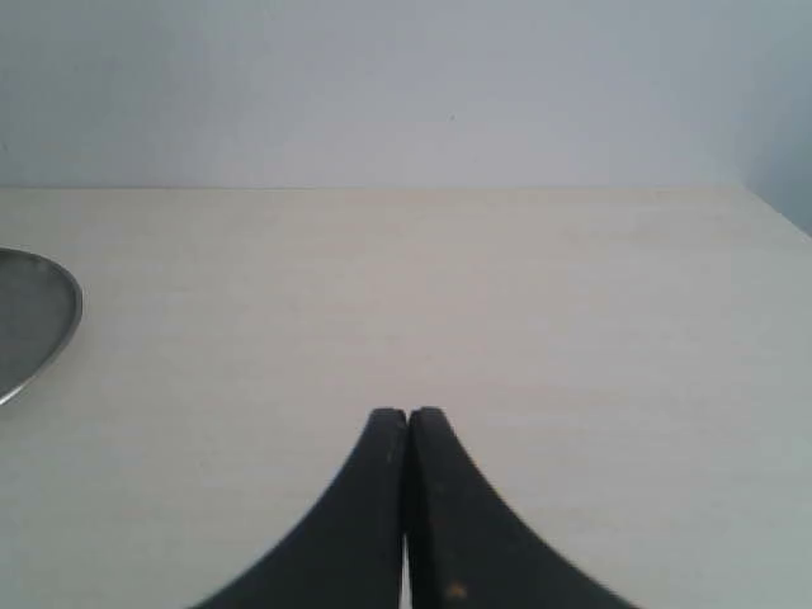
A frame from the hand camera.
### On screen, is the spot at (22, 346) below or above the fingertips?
above

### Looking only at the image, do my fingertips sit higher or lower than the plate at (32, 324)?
lower

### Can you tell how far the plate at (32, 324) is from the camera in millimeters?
439

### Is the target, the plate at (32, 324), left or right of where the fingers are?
left

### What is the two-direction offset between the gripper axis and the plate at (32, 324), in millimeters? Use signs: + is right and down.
[-255, 111]

